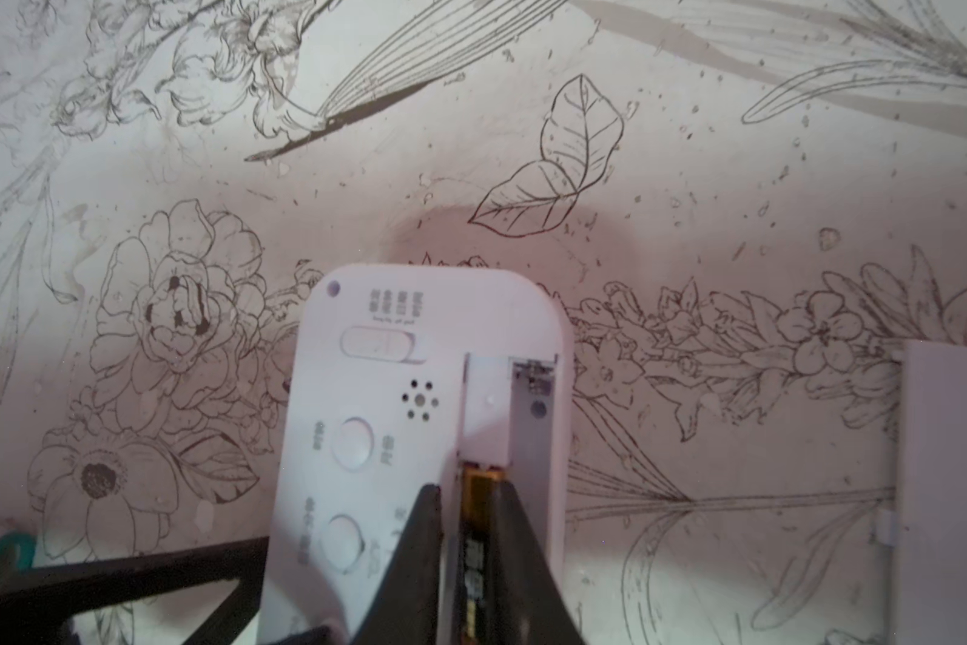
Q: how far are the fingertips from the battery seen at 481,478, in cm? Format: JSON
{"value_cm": 0.7}
